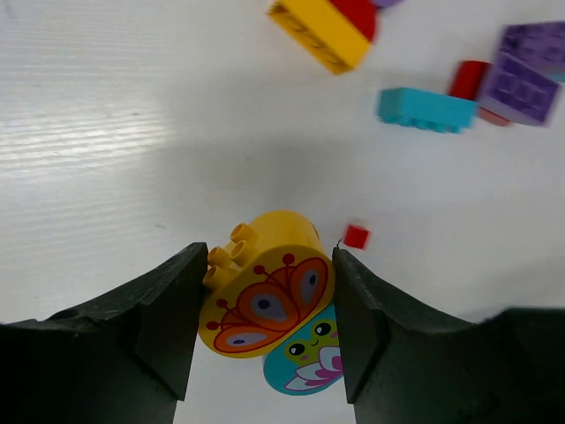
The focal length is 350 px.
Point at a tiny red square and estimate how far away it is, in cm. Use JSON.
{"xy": [356, 238], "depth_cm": 27.4}
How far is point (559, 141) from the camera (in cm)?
31.6
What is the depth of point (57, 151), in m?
0.21
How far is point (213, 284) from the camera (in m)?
0.13
